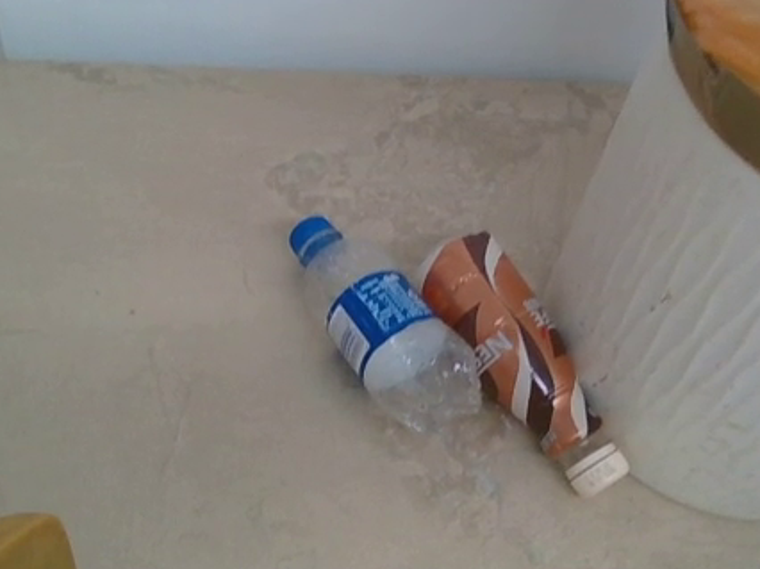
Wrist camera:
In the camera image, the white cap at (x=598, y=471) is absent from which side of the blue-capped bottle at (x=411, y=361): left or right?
Left.
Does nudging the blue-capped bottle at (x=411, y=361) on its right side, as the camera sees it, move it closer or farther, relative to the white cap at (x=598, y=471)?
Farther.
